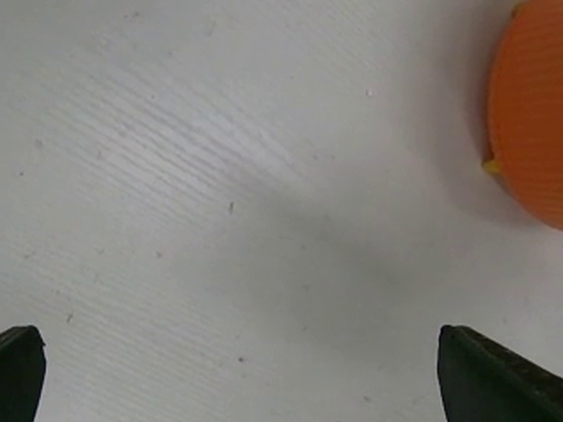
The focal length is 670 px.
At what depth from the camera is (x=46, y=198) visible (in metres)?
0.270

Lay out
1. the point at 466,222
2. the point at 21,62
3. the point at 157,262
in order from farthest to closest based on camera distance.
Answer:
the point at 466,222, the point at 157,262, the point at 21,62

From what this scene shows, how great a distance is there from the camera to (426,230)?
365mm

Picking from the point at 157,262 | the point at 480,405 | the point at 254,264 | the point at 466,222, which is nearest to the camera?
the point at 480,405

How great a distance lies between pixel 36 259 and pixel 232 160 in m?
0.097

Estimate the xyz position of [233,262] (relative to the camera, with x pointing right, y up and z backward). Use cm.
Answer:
(-2.3, -2.5, -31.2)

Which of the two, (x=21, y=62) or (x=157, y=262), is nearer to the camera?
(x=21, y=62)

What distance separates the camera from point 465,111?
14.72 inches

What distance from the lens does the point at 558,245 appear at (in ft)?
1.365

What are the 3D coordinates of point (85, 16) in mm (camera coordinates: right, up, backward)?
(-80, 79, -275)

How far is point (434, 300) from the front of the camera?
1.219 feet

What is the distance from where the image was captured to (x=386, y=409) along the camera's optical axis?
0.360 m

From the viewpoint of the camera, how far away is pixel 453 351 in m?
0.140

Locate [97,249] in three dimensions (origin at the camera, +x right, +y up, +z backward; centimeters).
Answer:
(-7.8, -1.6, -28.1)

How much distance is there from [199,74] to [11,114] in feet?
0.271

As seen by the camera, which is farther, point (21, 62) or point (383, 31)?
point (383, 31)

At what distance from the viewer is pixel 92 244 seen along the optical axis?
0.918ft

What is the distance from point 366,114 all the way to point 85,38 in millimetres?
142

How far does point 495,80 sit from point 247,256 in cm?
16.3

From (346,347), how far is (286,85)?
136mm

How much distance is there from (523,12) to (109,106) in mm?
223

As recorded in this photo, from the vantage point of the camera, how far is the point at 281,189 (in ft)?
1.055
